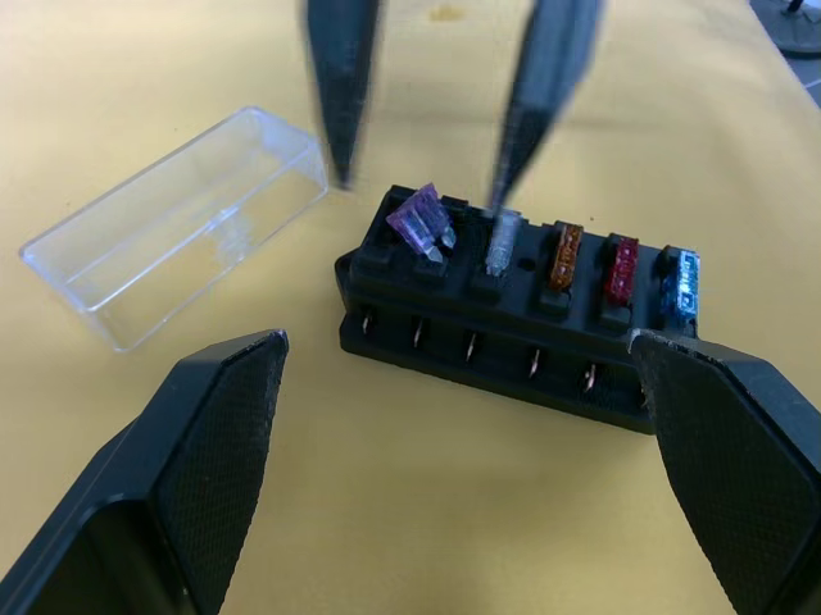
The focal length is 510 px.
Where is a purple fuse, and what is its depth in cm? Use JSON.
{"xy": [406, 221], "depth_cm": 13.2}
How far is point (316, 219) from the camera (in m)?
0.177
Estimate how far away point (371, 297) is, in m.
0.138
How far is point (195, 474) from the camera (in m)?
0.063
